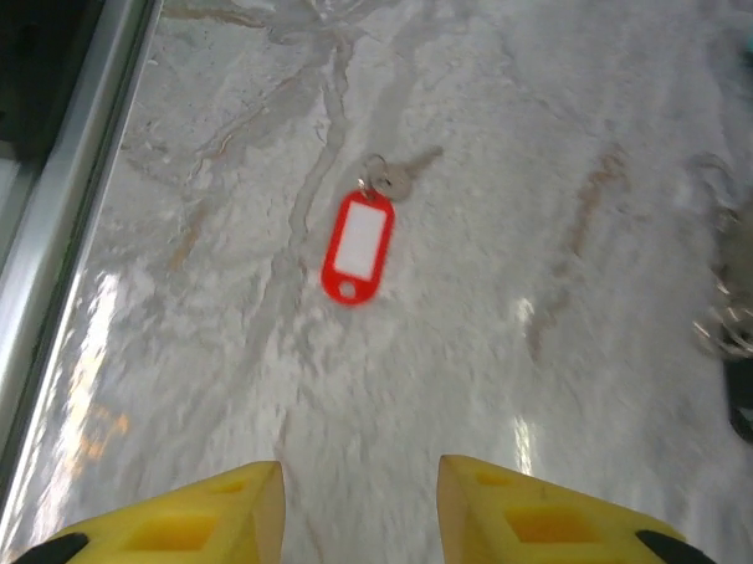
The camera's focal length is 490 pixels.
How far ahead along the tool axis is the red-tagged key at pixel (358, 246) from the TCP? 10.7 cm
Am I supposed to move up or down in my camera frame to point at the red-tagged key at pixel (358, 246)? Up
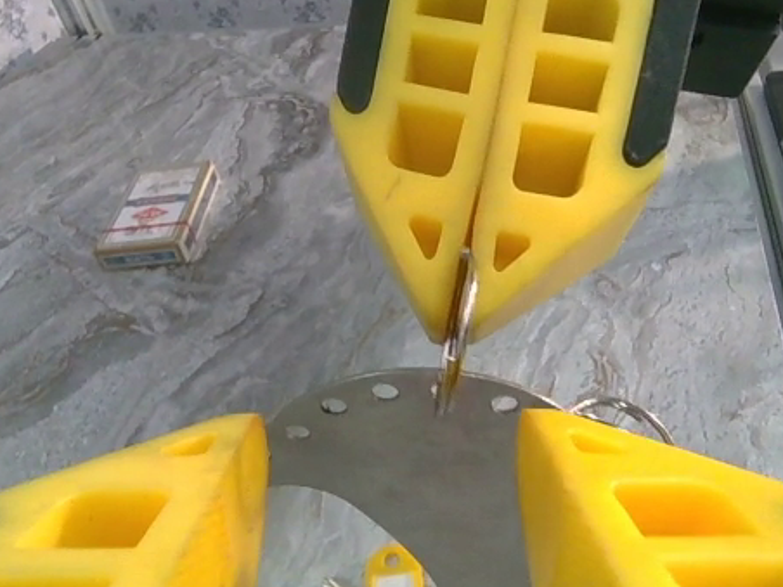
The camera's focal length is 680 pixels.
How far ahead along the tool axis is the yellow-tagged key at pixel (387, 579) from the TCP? 10.1 cm
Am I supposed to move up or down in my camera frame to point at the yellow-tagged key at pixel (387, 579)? Down
